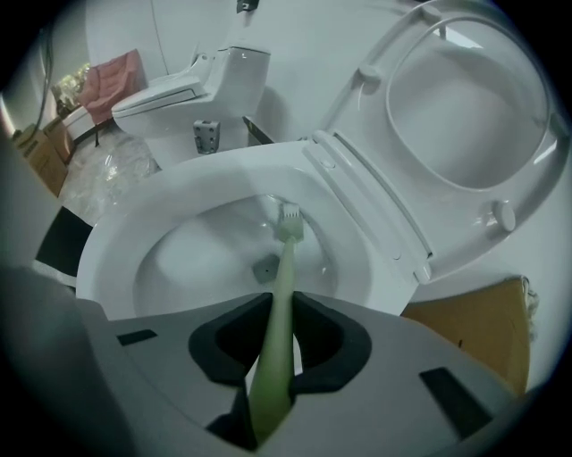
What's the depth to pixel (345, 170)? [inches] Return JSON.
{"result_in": 8.6}
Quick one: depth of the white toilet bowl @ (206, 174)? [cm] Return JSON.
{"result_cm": 17.1}
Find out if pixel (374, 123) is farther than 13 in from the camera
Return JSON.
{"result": false}
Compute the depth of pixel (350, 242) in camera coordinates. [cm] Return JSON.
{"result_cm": 20.6}
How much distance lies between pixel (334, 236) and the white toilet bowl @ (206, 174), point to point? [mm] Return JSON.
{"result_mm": 231}
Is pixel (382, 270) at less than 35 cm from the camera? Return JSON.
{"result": true}
